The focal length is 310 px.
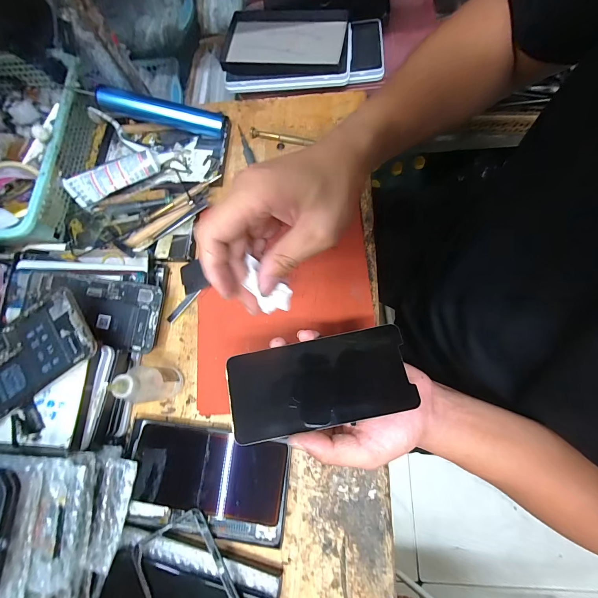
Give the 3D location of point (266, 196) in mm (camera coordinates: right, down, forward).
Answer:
(-20, -62, 187)

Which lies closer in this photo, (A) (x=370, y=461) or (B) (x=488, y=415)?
(A) (x=370, y=461)

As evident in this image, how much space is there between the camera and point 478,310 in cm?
34.1

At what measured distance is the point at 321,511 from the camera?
12.04 inches

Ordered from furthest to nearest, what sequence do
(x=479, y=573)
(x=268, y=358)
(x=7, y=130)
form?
(x=479, y=573) > (x=7, y=130) > (x=268, y=358)

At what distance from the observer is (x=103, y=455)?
11.72 inches

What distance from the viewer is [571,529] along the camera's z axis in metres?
0.268

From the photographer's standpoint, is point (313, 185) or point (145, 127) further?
point (145, 127)

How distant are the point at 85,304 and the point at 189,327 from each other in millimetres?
115

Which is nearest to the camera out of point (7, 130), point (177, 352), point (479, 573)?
point (177, 352)

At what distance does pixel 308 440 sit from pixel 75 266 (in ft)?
1.094

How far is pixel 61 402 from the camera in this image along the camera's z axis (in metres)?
0.291

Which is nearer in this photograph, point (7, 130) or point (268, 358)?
point (268, 358)

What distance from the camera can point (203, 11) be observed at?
1.878 ft

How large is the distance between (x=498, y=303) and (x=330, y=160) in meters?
0.232

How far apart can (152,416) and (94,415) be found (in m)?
0.059

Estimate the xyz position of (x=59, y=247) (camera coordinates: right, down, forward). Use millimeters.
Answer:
(-293, -63, 376)

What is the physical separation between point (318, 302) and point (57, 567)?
309 mm

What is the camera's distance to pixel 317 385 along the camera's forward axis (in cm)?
25.6

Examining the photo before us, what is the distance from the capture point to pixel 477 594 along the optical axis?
31.95 inches

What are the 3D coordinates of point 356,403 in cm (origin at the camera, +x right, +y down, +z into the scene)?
(4.6, 8.4, 24.8)

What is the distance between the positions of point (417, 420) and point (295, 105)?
16.30 inches

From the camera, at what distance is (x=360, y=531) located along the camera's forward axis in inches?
11.74
